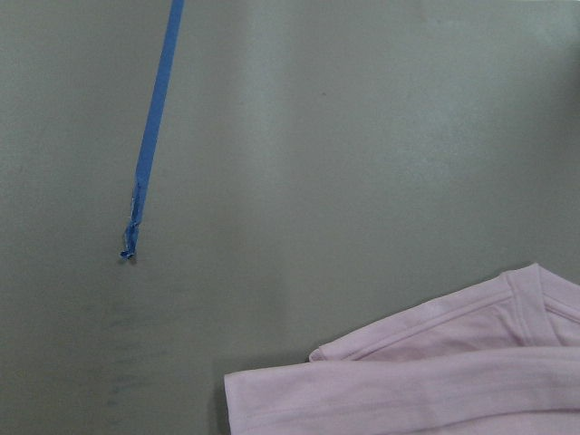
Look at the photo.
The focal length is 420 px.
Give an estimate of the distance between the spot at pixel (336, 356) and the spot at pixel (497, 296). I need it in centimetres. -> Measured in 3D, the distance from the spot at pixel (336, 356) to the spot at pixel (497, 296) is 11.3 centimetres.
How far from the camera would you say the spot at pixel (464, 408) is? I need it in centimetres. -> From where the picture was taken, the spot at pixel (464, 408) is about 24.7 centimetres away.
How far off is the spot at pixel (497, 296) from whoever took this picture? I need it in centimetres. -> The distance between the lens and the spot at pixel (497, 296) is 27.3 centimetres.
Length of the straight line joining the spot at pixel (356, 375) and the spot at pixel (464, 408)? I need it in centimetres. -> In the real scene, the spot at pixel (356, 375) and the spot at pixel (464, 408) are separated by 6.6 centimetres, point to point.
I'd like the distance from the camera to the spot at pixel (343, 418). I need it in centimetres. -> From the lens, the spot at pixel (343, 418) is about 24.0 centimetres away.
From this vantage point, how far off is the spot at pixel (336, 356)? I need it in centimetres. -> Looking through the camera, the spot at pixel (336, 356) is about 25.3 centimetres away.
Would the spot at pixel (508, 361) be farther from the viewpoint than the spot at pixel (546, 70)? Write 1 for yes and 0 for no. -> 0
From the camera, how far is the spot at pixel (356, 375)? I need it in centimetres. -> The spot at pixel (356, 375) lies at roughly 24.9 centimetres from the camera.
